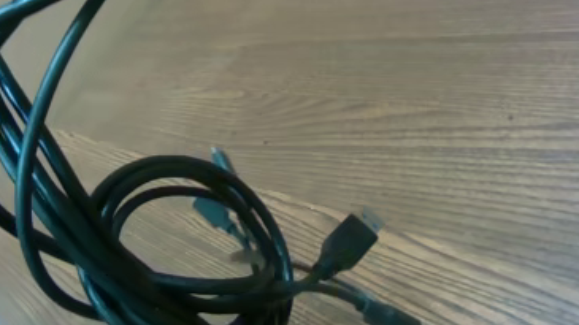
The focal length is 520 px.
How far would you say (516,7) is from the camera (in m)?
0.50

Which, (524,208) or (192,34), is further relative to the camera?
(192,34)

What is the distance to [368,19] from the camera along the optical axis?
1.990 ft

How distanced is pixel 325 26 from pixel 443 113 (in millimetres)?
246

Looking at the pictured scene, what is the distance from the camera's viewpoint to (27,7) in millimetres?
120

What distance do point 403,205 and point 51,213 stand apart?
0.33 metres

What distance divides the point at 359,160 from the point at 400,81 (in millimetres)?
97

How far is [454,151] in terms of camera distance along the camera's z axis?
42.2 centimetres

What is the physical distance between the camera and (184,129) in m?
0.66

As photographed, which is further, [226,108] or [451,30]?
[226,108]

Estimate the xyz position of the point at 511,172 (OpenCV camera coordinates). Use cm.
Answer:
(15.6, 0.7, 38.5)

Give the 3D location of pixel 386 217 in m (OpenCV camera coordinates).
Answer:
(0.074, 0.044, 0.412)

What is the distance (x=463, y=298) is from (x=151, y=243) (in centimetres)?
32.9

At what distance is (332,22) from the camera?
2.110 feet

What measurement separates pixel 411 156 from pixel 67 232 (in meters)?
0.36

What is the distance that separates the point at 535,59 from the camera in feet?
1.46

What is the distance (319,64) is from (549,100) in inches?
10.14

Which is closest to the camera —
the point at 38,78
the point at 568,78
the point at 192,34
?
the point at 568,78

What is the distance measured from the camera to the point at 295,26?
0.69 meters

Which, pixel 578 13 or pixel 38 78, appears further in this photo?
pixel 38 78

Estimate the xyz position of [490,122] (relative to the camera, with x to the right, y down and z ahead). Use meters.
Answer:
(0.156, -0.031, 0.423)

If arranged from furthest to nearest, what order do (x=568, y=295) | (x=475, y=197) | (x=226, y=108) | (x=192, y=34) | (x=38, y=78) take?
(x=38, y=78) > (x=192, y=34) > (x=226, y=108) > (x=475, y=197) > (x=568, y=295)

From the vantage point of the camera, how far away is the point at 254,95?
2.057ft
